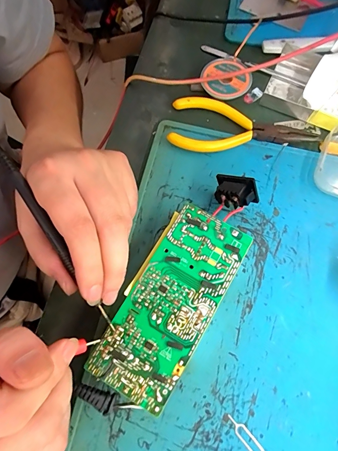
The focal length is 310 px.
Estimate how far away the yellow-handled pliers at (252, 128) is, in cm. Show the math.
Edge pixels: (174, 109), (315, 134)
True span across the view ≈ 12.7 cm
Apparent span = √((315 − 174)² + (134 − 109)²) = 143 px
Distance from the camera = focal length × true span / apparent span = 310 × 12.7 / 143 = 27.5 cm
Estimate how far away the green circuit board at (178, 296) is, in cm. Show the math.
Edge pixels: (216, 218), (119, 393)
True span across the view ≈ 14.3 cm
Apparent span = √((216 − 119)² + (393 − 218)²) = 200 px
Distance from the camera = focal length × true span / apparent span = 310 × 14.3 / 200 = 22.2 cm
